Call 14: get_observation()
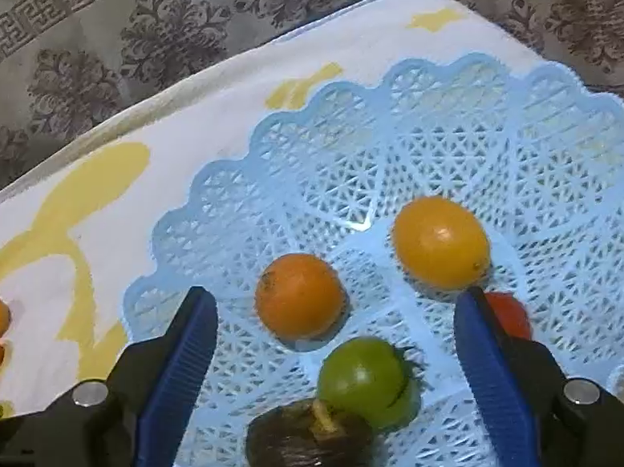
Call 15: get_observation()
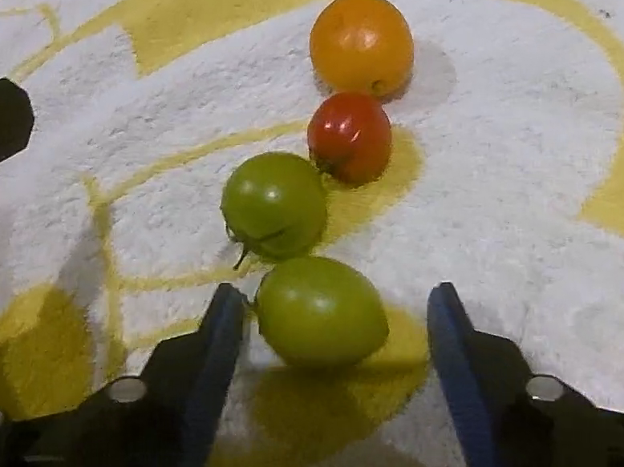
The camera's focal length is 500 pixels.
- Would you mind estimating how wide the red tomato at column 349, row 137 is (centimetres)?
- 2.6cm
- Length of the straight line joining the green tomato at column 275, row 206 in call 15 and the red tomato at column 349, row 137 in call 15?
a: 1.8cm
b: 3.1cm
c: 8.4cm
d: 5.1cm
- b: 3.1cm
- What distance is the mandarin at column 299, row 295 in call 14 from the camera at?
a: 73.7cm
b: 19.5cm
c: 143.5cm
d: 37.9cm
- b: 19.5cm
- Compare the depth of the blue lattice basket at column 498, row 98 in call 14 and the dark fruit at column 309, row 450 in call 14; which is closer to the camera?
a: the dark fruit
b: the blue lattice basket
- a: the dark fruit
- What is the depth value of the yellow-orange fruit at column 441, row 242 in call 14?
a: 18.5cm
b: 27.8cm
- a: 18.5cm
